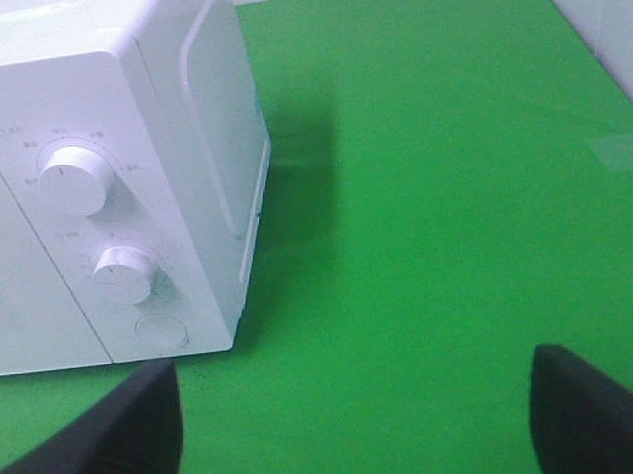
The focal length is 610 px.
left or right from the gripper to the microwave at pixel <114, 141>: left
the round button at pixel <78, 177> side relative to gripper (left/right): left
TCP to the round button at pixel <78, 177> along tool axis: 8.8 in
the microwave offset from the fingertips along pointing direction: 9.2 in
